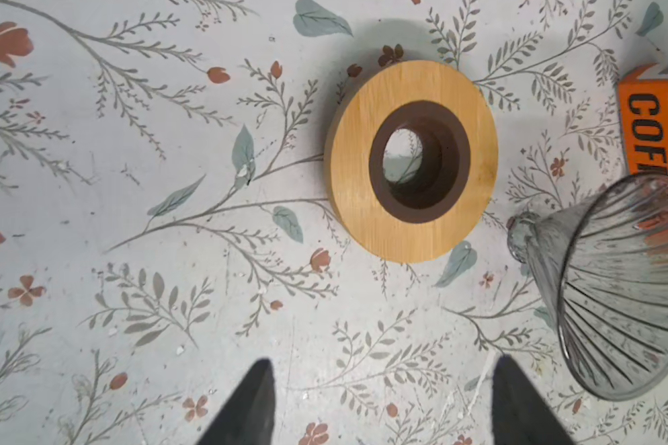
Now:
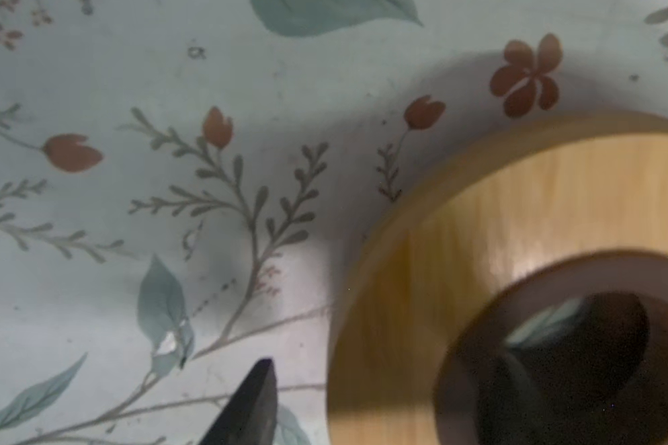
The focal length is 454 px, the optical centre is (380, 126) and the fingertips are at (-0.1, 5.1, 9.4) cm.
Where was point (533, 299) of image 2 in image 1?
[397, 119]
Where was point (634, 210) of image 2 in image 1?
[426, 86]
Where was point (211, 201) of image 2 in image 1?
[270, 101]
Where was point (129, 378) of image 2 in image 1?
[223, 189]
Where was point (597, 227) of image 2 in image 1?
[415, 92]
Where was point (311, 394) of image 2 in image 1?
[305, 204]
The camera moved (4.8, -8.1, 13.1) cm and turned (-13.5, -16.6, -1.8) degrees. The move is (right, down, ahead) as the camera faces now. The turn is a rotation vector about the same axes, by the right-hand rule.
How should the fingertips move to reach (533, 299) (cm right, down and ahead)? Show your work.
Same point in image 1: (397, 119)
Lens distortion: small
With the camera's turn undone = (397, 119) rotated by (13.5, 16.6, 1.8) degrees = (540, 8)
Parallax in y = 8 − 299 = -291 px
Pixels from centre = 8 − 126 = -118 px
Depth = (focal length × move down − pixels from centre × move ahead) ÷ parallax = (454 × (-8.1) − (-118) × 13.1) ÷ (-291) = (-3677.4 − (-1545.8)) ÷ (-291) = -2131.6 ÷ (-291) = 7.3 cm
Right of the camera ≈ 2.5 cm
Down from the camera ≈ 2.6 cm
Offset = (right, down, depth) − fingertips = (2.5, 2.6, 7.3) − (-0.1, 5.1, 9.4) = (2.6, -2.5, -2.1) cm
Between the fingers? no
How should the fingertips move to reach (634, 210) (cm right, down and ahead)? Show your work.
Same point in image 1: (426, 86)
Lens distortion: small
With the camera's turn undone = (426, 86) rotated by (13.5, 16.6, 1.8) degrees = (577, -31)
Parallax in y = -31 − 210 = -241 px
Pixels from centre = -31 − 126 = -157 px
Depth = (focal length × move down − pixels from centre × move ahead) ÷ parallax = (454 × (-8.1) − (-157) × 13.1) ÷ (-241) = (-3677.4 − (-2056.7)) ÷ (-241) = -1620.7 ÷ (-241) = 6.7 cm
Right of the camera = (x − centre x) × depth ÷ focal length = (634 − 380) × 6.7 ÷ 454 = 3.7 cm
Down from the camera = (y − centre y) × depth ÷ focal length = (210 − 126) × 6.7 ÷ 454 = 1.2 cm
Offset = (right, down, depth) − fingertips = (3.7, 1.2, 6.7) − (-0.1, 5.1, 9.4) = (3.8, -3.9, -2.7) cm
Between the fingers? no
